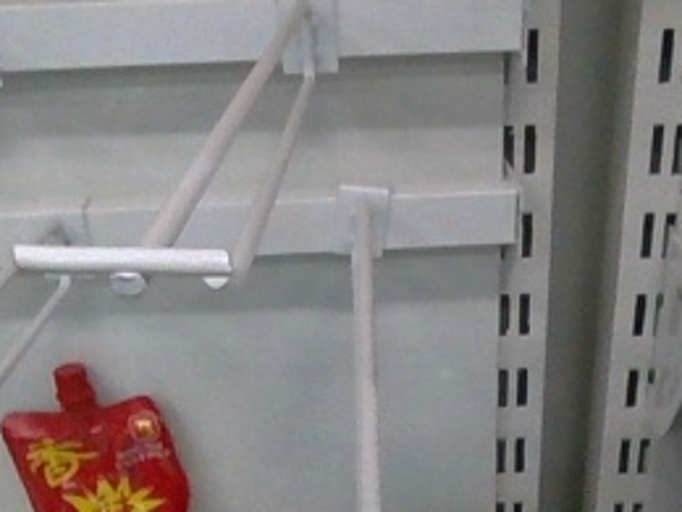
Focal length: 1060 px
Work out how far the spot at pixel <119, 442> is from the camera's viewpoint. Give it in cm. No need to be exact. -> Around 60 centimeters
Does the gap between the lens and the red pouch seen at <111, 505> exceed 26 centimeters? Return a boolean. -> True
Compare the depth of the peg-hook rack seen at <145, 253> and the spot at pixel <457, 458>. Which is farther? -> The spot at pixel <457, 458>
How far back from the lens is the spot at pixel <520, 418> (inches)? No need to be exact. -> Around 25 inches
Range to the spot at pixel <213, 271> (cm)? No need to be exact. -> Around 20 centimeters
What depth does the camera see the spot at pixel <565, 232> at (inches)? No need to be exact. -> Around 24 inches
